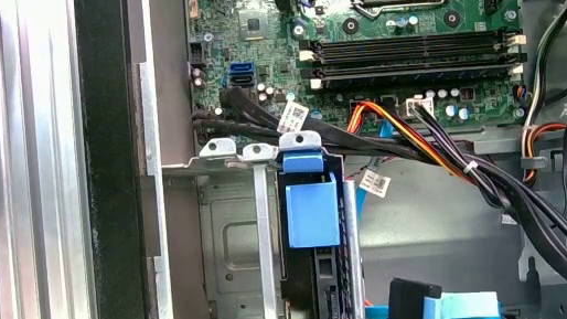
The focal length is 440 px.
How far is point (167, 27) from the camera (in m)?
0.269
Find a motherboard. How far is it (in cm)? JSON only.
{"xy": [323, 11], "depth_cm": 31.9}
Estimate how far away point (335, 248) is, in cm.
18.5
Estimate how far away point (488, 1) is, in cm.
31.1
